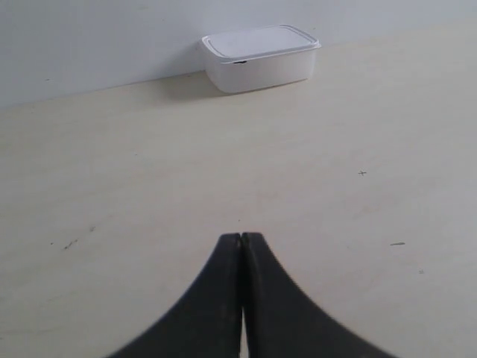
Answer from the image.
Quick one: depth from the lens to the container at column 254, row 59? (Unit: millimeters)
577
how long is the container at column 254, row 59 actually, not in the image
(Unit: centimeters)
19.0
